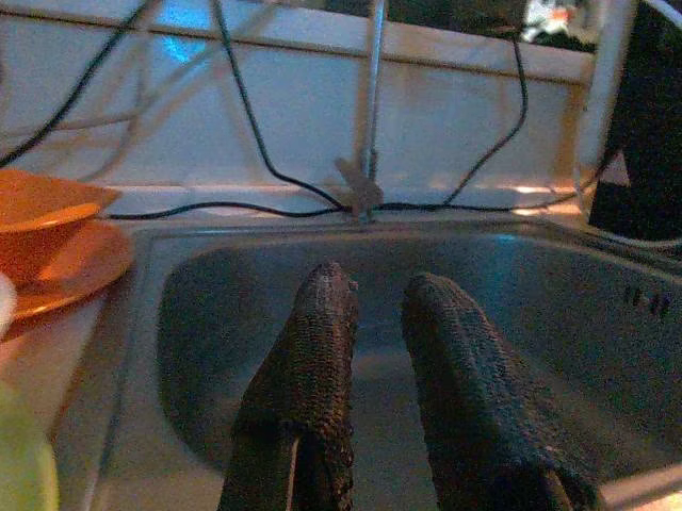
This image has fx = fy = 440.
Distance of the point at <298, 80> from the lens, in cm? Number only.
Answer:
48.6
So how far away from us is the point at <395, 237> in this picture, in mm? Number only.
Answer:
502
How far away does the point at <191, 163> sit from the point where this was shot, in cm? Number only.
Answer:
48.6
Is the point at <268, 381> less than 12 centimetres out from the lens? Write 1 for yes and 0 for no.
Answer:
1
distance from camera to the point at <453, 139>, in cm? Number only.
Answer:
58.7
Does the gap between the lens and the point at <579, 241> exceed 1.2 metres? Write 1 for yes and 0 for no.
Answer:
0
